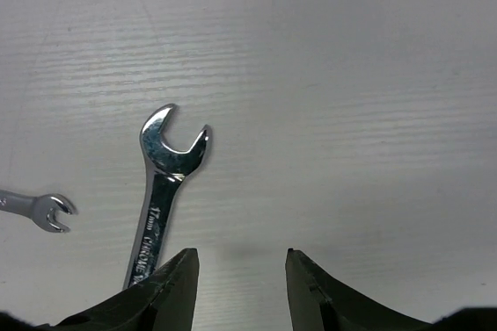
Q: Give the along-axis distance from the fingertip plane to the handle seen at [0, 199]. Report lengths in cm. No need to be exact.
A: Ignoring sideways offset, the handle seen at [0, 199] is ahead of the fingertips along the gripper's axis by 4 cm.
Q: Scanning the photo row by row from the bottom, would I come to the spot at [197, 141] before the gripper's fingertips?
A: No.
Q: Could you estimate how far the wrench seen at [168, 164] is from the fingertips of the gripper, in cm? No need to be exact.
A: The distance from the fingertips to the wrench seen at [168, 164] is 6 cm.
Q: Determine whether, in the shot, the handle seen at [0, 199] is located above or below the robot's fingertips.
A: In the shot, the handle seen at [0, 199] is above the robot's fingertips.
